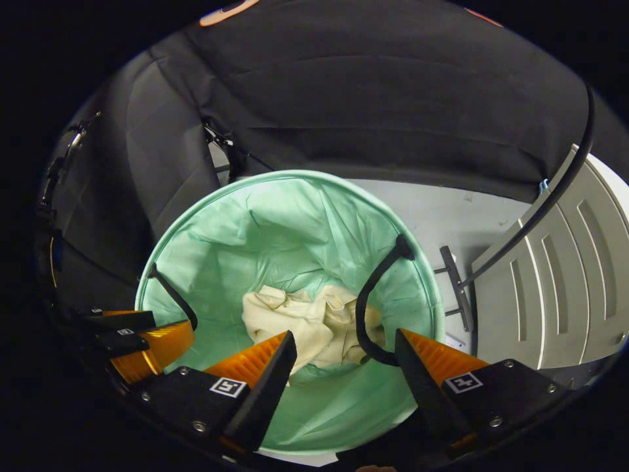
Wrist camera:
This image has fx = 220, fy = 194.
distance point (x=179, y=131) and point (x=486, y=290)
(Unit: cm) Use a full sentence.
Measured point to point, point (x=179, y=131) and point (x=486, y=290) are 127.7 cm apart.
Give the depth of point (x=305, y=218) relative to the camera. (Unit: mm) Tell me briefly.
The range from the camera to point (x=305, y=218) is 297 mm.
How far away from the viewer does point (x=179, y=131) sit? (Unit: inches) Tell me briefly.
In camera coordinates, point (x=179, y=131) has a depth of 25.1 in.
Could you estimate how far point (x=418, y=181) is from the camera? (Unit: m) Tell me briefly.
In camera coordinates, point (x=418, y=181) has a depth of 0.823 m.
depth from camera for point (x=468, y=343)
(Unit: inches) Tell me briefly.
From the lens, point (x=468, y=343) is about 17.6 in away.
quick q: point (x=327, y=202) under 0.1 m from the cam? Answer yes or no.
No.
